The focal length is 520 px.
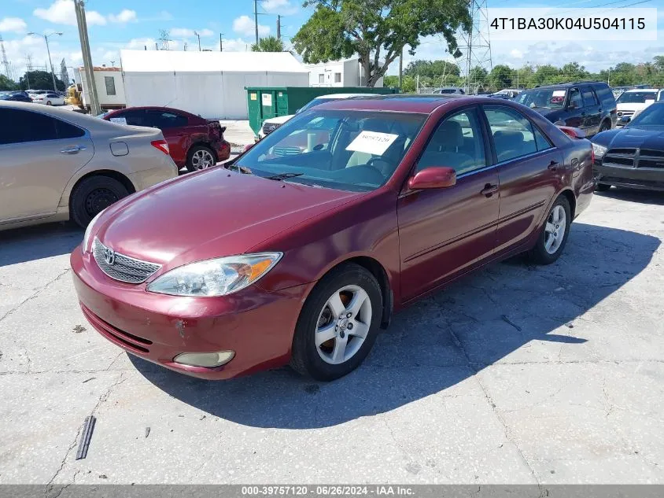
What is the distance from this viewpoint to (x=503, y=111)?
14.7 feet

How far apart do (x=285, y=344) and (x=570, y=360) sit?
6.35 feet

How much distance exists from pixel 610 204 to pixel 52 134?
7589 mm

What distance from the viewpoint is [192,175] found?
397cm

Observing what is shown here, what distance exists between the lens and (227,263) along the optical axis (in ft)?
8.57

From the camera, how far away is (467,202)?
3.77 meters

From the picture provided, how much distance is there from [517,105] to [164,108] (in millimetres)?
7940

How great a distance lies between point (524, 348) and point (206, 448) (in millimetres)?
2198

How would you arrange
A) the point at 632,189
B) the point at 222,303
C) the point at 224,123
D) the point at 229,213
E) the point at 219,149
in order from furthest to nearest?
the point at 224,123
the point at 219,149
the point at 632,189
the point at 229,213
the point at 222,303

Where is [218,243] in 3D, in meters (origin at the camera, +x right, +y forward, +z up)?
(-0.59, 2.70, 0.03)

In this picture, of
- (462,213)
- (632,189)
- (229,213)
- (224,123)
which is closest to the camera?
(229,213)

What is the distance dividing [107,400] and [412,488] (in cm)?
176

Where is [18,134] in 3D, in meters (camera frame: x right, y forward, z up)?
(-3.36, 5.60, 1.22)

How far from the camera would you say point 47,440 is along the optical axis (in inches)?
104

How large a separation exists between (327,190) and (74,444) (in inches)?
77.0

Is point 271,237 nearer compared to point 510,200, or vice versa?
point 271,237

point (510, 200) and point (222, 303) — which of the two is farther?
point (510, 200)

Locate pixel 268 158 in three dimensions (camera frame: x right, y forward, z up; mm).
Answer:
(-491, 4046, 701)

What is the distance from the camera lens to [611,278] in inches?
192

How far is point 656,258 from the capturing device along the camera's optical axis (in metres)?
5.44

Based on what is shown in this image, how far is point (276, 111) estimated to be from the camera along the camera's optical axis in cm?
1501

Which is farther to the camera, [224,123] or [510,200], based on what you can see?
[224,123]

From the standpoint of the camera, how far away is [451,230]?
367 centimetres
